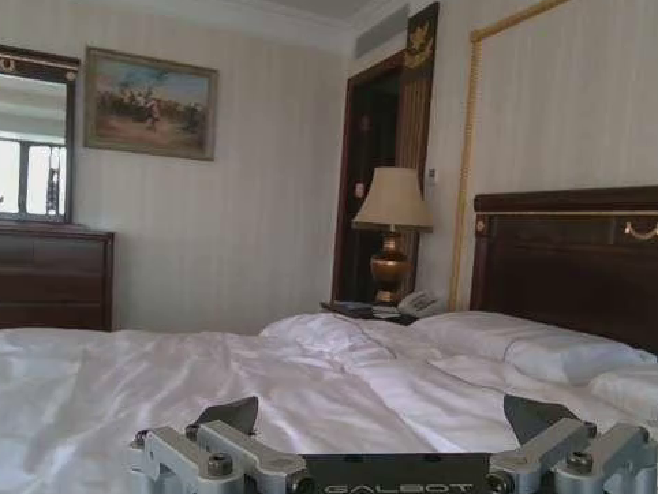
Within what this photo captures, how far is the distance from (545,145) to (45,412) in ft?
6.099

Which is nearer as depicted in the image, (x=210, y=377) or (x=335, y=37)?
(x=210, y=377)

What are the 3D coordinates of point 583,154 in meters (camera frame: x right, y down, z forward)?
(0.898, -0.324, 1.879)

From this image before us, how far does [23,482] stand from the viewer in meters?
0.689

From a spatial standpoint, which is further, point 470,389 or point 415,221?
point 415,221

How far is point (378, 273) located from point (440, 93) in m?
0.966

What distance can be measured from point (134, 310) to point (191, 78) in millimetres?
1512

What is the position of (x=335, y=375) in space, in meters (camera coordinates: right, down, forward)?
(0.016, 0.311, 1.282)

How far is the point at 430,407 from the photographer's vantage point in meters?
0.953

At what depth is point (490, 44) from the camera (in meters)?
2.411

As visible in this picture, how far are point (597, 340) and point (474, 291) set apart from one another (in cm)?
79.7

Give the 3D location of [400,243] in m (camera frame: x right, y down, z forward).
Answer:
(0.375, -0.015, 2.792)

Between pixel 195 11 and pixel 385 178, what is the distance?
5.920 feet

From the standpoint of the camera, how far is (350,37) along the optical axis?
12.776 feet

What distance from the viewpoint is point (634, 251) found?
1.619m

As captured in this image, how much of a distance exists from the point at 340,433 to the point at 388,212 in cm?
177.7

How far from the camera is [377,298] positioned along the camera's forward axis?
2.738m

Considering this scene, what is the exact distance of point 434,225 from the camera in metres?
2.719

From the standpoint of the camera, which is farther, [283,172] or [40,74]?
[283,172]

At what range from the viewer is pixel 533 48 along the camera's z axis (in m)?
2.160

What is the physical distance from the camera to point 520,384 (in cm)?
100.1

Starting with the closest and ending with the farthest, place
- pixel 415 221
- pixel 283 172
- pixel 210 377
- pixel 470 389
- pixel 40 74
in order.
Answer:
pixel 470 389 → pixel 210 377 → pixel 415 221 → pixel 40 74 → pixel 283 172

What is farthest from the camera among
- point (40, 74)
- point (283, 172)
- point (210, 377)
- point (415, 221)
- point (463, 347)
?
point (283, 172)
